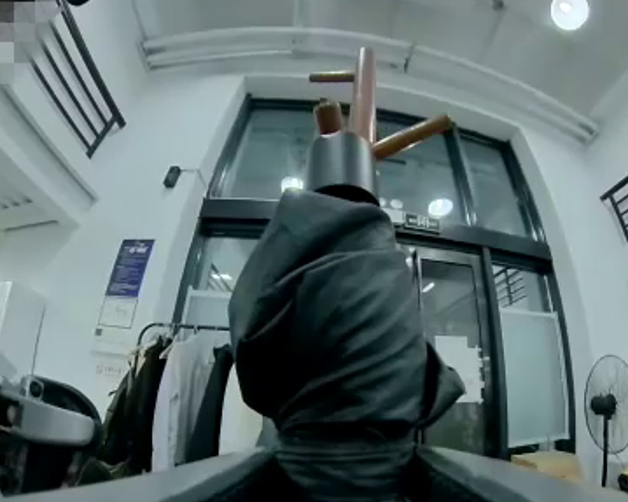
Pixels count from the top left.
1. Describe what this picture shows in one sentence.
A dark, fabric-like form topped with a grey cylinder and copper-coloured rods stands in front of a tall dark-framed glass doorway in a white-walled room, with clothes on a rack to the left and a fan to the right.
2. depth from camera for point (x=453, y=296)
Give it in metres. Just the number.
2.02
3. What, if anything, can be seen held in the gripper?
Nothing clearly visible
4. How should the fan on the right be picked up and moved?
Switch it off and hold its pole
